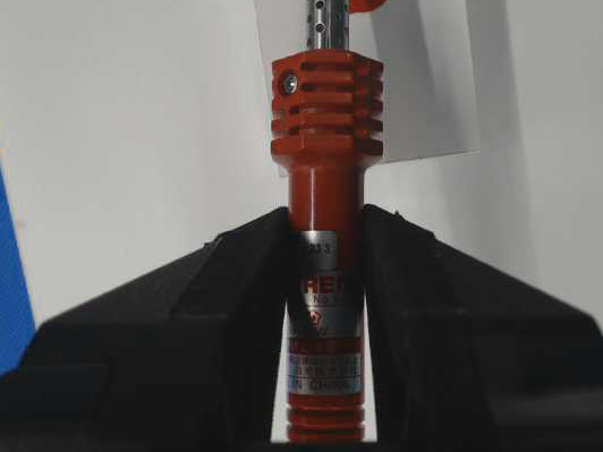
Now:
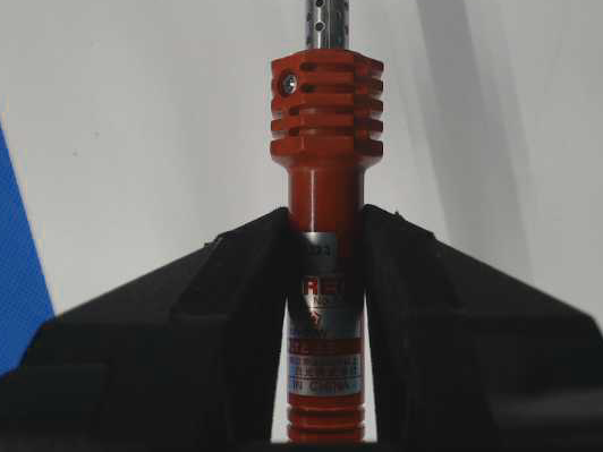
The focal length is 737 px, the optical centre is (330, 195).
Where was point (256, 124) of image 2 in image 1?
hidden
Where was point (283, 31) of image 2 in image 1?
hidden
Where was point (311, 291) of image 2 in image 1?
moved
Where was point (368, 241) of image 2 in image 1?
on the gripper
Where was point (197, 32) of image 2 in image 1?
hidden
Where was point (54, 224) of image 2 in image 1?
hidden
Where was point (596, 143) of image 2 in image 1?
out of view
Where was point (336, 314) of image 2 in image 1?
moved
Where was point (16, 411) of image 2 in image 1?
on the gripper
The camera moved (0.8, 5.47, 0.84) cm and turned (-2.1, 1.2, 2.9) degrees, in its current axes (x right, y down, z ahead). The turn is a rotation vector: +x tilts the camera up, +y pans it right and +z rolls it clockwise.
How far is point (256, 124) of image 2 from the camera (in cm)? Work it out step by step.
In image 1: hidden, so can't triangulate
Estimated depth ~ 21.2 cm
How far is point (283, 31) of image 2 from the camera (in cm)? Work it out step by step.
In image 1: hidden, so can't triangulate
Estimated depth ~ 20.7 cm
